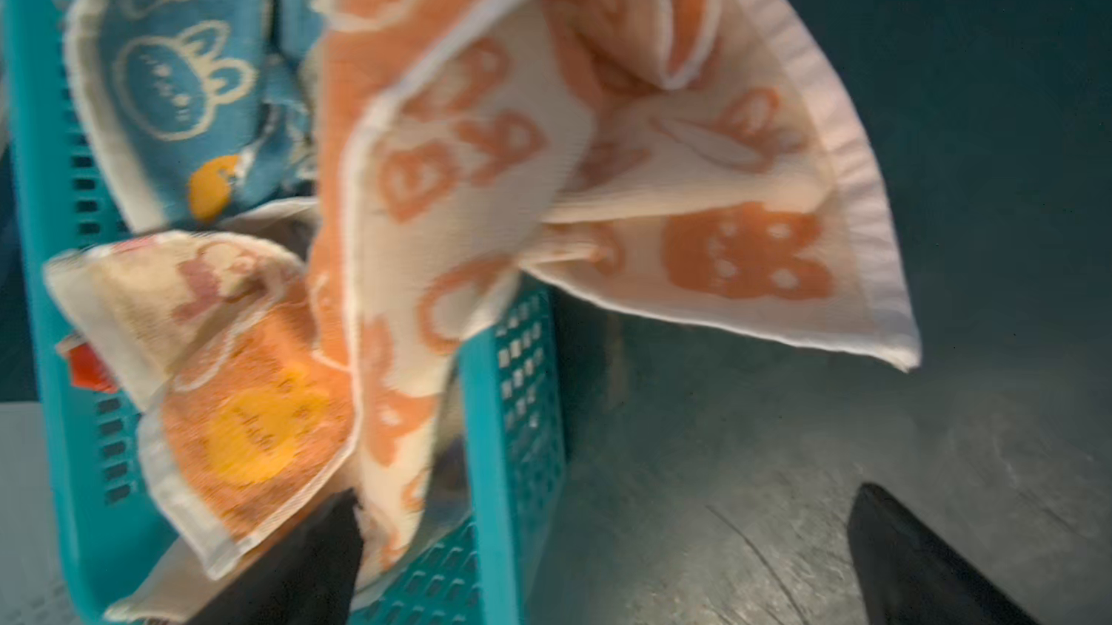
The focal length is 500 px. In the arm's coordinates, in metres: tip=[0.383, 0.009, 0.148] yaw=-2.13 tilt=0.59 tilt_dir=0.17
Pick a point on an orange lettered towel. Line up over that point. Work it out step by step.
Orange lettered towel: at (494, 146)
Going straight down, the gripper lands at: (711, 352)
Gap right in the picture ≈ -0.037 m
Gap up in the picture ≈ 0.072 m
Picture right, in the arm's axes = (cos(yaw), sin(yaw)) = (cos(-2.13), sin(-2.13)) = (-0.531, -0.848)
Picture up, in the arm's axes = (-sin(yaw), cos(yaw)) = (0.848, -0.531)
Move = gap right * picture right + gap up * picture up = -0.037 * (-0.531, -0.848) + 0.072 * (0.848, -0.531) = (0.081, -0.007) m
Target = tip + move = (0.383, 0.009) + (0.081, -0.007) = (0.464, 0.002) m
Distance to move = sqrt(0.081^2 + (-0.007)^2) = 0.081 m
Lined up to begin with (within 0.02 m)? 0.081 >= 0.02, so no
